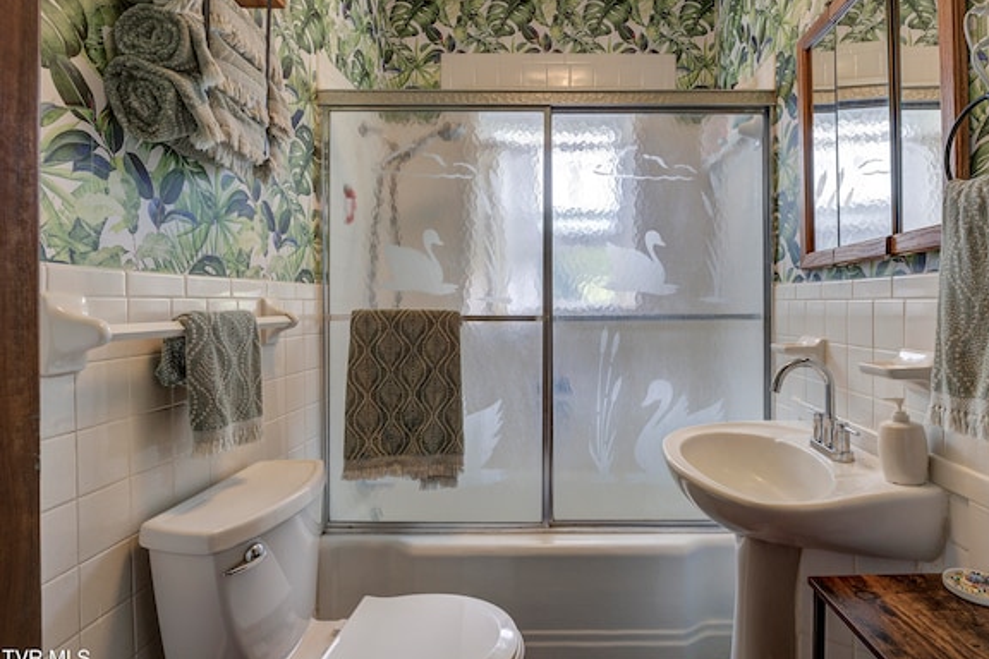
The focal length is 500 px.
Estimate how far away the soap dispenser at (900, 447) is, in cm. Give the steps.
Endpoints: (901, 397), (901, 486)
Actual size ≈ 17.1 cm
Apparent size = 486 − 397 = 89 px
Depth = focal length × actual size ÷ apparent size = 500 × 17.1 ÷ 89 = 96.1 cm
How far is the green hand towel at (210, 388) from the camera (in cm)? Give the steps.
Endpoints: (208, 311), (208, 452)
Actual size ≈ 28.0 cm
Apparent size = 452 − 311 = 141 px
Depth = focal length × actual size ÷ apparent size = 500 × 28.0 ÷ 141 = 99.3 cm
